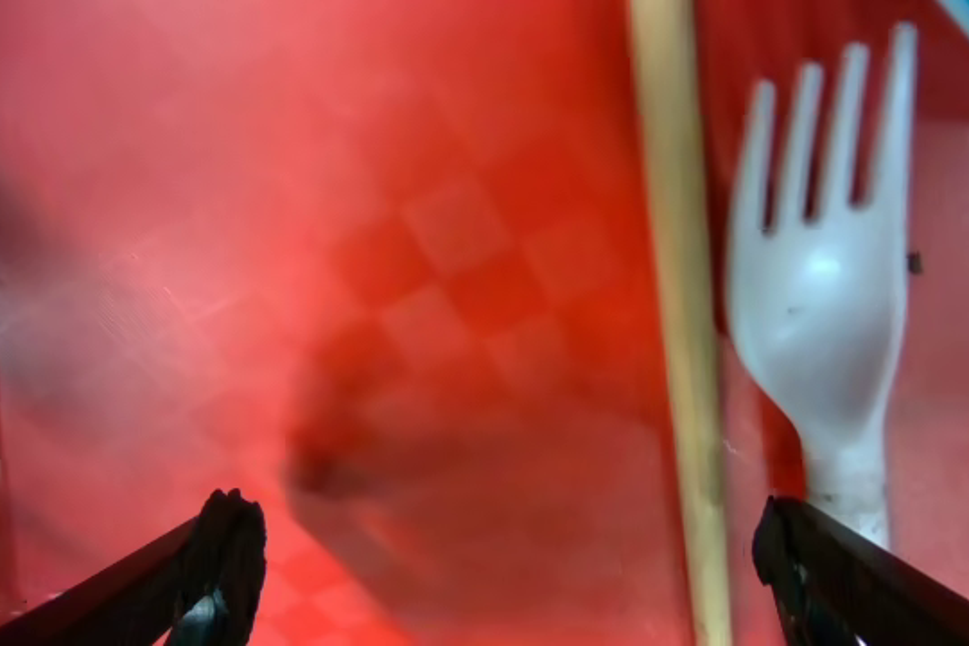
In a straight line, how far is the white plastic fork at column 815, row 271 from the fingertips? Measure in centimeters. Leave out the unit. 6.1
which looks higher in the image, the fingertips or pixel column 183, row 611 the fingertips
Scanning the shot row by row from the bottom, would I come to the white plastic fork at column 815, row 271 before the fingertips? no
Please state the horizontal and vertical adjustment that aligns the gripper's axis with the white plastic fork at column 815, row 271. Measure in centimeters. right 4.4, up 4.2
